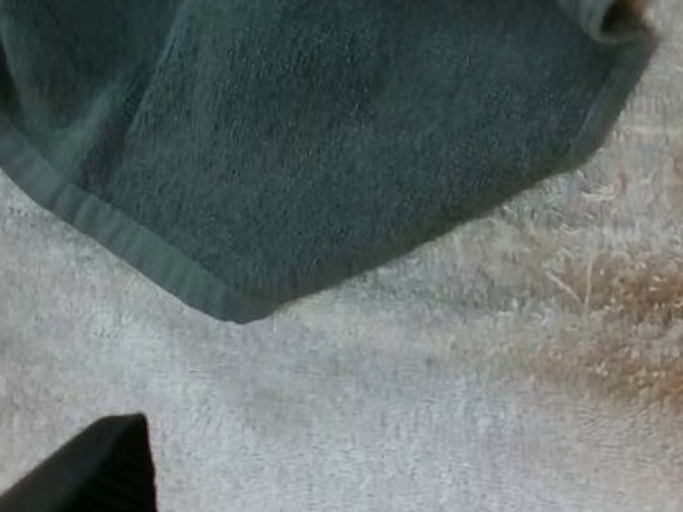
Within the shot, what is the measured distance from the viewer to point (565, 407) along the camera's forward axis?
1.030 feet

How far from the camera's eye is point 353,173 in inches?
13.20

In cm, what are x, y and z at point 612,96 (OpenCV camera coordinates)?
(8.6, -5.1, 31.0)

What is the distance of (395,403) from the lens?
33.1 centimetres

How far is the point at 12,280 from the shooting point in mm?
377

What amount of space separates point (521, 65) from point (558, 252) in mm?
62

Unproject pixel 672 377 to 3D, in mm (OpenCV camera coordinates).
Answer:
(102, 38, 304)

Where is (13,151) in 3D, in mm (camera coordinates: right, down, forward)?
(-120, -39, 371)

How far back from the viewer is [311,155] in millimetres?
339

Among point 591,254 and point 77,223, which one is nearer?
point 591,254

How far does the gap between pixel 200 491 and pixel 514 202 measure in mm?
149

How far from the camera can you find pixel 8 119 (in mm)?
372

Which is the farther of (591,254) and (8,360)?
(8,360)

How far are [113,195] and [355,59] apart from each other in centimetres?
10.2

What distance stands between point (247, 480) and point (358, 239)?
0.092 meters

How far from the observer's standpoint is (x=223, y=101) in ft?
1.142

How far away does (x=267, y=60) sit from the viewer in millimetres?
340

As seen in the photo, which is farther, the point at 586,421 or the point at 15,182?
the point at 15,182

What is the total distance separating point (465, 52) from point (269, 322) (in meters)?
0.114

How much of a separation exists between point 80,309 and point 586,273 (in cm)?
18.2

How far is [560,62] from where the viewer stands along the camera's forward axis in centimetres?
31.2
